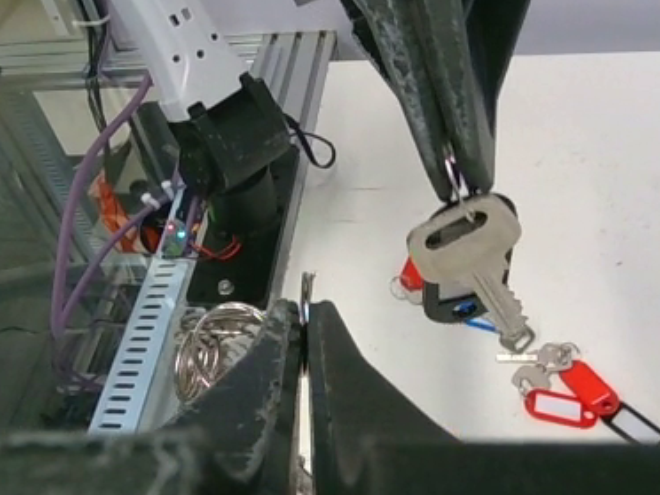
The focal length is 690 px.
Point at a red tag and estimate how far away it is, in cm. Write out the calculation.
Location: (561, 408)
Opposite edges: (524, 400), (596, 418)
Apparent span = sqrt((596 - 524)^2 + (418 - 400)^2) = 74 px
Actual span: about 4.8 cm
Depth = focal length * actual span / apparent span = 690 * 4.8 / 74 = 44.8 cm
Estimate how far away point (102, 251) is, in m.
0.608
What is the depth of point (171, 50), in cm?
49.5
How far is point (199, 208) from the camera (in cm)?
67.1
